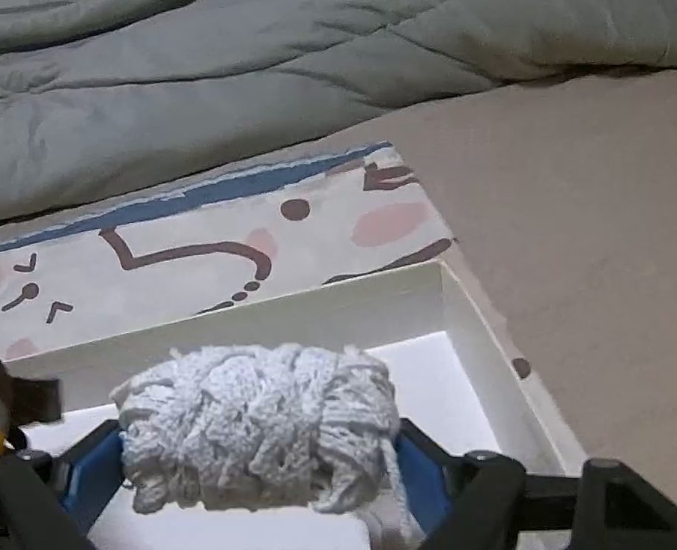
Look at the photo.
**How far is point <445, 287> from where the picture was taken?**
12.2 inches

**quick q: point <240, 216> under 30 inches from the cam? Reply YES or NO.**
YES

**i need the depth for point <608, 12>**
25.2 inches

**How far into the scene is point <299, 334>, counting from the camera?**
12.5 inches

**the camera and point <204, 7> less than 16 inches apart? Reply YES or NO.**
NO

